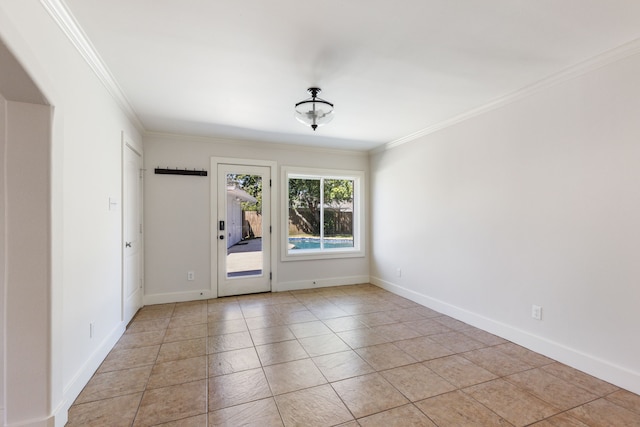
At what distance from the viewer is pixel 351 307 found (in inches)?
158

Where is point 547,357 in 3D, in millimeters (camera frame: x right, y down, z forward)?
(1983, 1255, 2617)

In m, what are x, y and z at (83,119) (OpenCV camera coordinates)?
(-1.73, -0.69, 2.20)

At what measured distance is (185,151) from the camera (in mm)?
4320

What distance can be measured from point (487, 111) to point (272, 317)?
132 inches

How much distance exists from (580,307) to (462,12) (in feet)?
7.90

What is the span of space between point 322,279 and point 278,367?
267cm

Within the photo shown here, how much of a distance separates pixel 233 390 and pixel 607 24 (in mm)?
3454

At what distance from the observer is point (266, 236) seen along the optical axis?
478 cm

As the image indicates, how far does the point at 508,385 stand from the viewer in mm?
2201

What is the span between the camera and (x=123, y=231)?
3.24 metres

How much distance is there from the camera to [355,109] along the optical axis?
3.31 meters

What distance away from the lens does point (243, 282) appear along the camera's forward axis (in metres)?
4.65

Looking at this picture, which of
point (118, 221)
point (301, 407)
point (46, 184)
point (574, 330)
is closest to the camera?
point (46, 184)

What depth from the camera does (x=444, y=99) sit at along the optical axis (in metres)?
3.04

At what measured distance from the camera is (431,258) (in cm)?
399

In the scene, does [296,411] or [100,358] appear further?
[100,358]

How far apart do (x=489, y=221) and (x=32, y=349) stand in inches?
148

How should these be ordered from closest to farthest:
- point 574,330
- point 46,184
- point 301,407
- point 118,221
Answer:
1. point 46,184
2. point 301,407
3. point 574,330
4. point 118,221

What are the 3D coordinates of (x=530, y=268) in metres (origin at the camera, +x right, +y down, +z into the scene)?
(1.96, 0.51, 2.79)

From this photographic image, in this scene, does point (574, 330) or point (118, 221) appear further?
point (118, 221)

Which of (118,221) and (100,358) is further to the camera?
(118,221)

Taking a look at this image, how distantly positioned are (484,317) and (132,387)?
3.32 metres
